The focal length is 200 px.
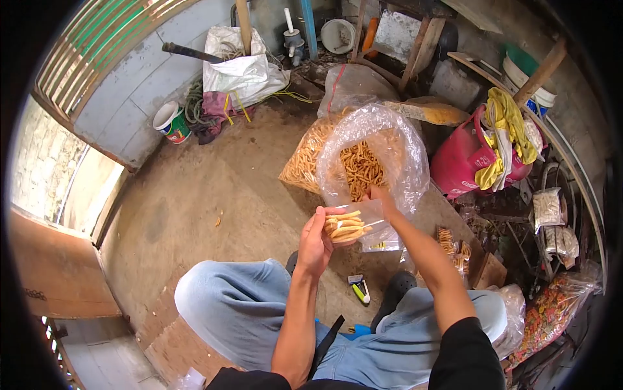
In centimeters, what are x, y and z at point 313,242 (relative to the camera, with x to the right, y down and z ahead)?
(-0.1, 6.6, 33.0)

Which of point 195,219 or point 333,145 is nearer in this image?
point 333,145

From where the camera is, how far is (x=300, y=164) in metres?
0.650

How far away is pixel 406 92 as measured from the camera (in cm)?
90.6

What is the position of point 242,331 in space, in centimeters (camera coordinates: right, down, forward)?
(-11.8, 21.0, 26.2)

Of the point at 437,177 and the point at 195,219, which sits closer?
the point at 437,177

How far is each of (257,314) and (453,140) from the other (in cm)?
73.2

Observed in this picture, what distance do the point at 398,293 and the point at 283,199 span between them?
552 millimetres

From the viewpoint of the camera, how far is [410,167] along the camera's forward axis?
532 mm

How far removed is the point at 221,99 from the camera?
752 mm

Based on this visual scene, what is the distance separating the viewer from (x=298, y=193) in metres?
0.781

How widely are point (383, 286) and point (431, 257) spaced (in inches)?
16.14

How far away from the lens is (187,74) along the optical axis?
78.8cm

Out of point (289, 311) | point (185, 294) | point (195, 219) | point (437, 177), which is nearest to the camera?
point (185, 294)

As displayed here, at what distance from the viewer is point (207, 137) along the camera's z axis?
2.851 ft

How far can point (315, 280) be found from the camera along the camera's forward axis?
34.8 centimetres

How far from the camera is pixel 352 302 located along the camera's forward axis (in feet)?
2.190

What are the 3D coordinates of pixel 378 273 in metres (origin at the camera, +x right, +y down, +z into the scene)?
(0.236, 0.261, 0.681)

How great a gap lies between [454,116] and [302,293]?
2.443ft

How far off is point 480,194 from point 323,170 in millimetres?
874

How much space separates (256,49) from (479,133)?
93.1 cm

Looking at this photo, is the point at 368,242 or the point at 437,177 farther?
the point at 437,177

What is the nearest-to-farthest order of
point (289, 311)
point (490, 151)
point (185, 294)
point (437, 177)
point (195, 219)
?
point (185, 294) < point (289, 311) < point (490, 151) < point (437, 177) < point (195, 219)
